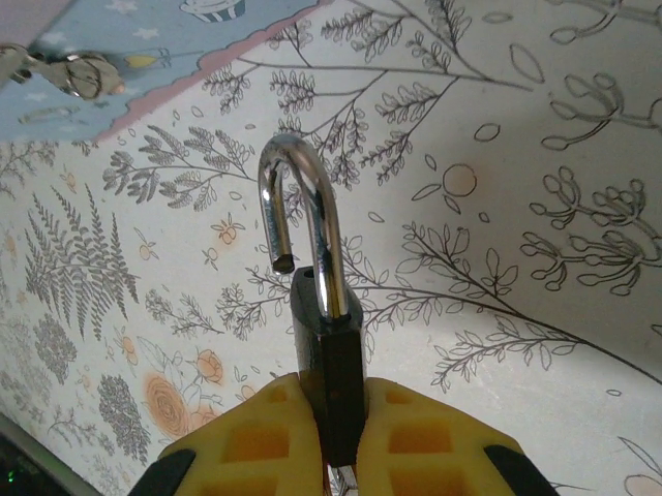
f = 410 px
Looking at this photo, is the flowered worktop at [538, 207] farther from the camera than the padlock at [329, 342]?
Yep.
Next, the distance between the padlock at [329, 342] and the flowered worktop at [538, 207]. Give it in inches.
2.5
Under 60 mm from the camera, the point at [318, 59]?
Nope.
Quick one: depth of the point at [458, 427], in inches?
2.7
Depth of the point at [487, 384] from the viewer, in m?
0.116
